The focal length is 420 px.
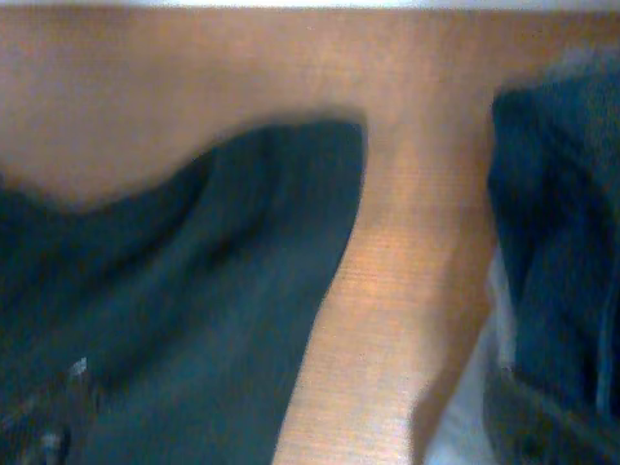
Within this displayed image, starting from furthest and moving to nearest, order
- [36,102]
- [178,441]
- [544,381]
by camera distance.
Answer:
1. [36,102]
2. [178,441]
3. [544,381]

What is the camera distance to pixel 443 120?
202mm

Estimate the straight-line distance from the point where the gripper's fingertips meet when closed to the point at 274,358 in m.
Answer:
0.105

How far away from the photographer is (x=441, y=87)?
20.4 centimetres

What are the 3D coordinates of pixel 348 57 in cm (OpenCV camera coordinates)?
(1.9, -8.7, 20.9)

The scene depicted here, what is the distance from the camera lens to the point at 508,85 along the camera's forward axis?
0.663 ft

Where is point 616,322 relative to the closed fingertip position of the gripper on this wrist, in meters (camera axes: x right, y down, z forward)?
(0.090, -0.009, 0.026)

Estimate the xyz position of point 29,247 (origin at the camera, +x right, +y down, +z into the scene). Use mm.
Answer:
(-146, 8, 210)

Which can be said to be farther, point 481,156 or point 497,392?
point 481,156

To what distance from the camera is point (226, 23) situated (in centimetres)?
21.5

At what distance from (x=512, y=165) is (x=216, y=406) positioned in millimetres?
166

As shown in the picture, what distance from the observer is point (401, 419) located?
0.619ft

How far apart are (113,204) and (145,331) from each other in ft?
0.217

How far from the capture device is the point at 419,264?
19.6 centimetres

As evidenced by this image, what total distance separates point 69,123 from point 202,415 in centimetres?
16.5

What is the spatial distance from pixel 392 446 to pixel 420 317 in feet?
0.192

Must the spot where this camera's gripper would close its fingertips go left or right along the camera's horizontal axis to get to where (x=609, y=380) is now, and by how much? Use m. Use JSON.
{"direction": "right", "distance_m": 0.090}

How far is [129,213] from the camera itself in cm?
20.8

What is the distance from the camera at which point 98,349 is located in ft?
0.656

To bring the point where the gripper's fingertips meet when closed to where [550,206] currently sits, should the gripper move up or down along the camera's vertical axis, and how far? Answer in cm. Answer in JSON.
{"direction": "up", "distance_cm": 4.4}

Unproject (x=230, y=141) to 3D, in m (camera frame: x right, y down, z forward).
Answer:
(-0.040, -0.046, 0.208)

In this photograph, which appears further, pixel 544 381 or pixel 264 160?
pixel 264 160

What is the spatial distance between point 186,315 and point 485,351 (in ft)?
0.445

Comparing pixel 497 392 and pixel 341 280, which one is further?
pixel 341 280

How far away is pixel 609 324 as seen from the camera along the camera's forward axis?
123mm

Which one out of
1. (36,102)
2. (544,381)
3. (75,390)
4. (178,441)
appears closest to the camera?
(75,390)

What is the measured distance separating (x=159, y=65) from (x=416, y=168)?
0.467 ft
